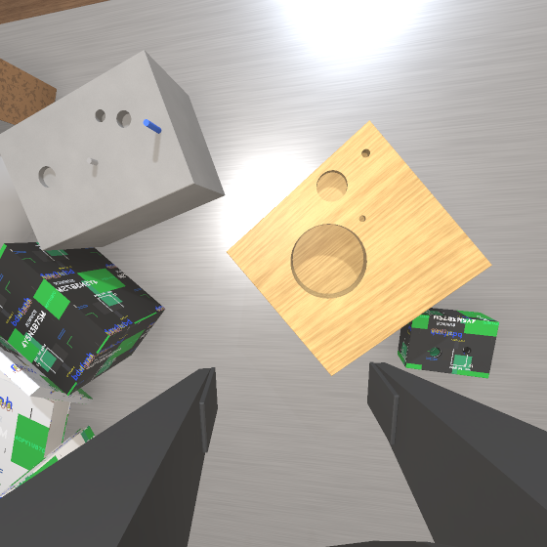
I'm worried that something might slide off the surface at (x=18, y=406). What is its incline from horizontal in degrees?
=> 0°.
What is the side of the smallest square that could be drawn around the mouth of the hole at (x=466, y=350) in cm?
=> 0.7 centimetres.
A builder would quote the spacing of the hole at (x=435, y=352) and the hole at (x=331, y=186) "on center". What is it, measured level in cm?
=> 16.7 centimetres.
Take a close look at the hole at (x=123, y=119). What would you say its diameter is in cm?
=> 1.3 centimetres.
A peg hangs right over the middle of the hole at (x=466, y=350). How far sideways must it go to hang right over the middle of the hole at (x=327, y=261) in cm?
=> 14.5 centimetres.
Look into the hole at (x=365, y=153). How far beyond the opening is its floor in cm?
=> 0.9 centimetres.
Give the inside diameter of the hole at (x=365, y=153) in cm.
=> 0.6 centimetres.
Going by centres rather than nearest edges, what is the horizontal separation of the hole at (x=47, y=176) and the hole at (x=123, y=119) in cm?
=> 8.7 centimetres.
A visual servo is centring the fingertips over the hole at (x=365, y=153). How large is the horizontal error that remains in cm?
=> 11.4 centimetres.
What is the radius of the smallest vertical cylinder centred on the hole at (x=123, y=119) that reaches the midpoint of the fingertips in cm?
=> 20.5 centimetres.
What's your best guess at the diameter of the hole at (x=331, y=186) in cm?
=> 2.1 centimetres.
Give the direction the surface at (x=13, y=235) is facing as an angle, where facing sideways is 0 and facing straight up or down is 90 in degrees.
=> 16°.
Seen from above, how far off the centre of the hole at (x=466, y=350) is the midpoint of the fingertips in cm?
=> 14.3 centimetres.
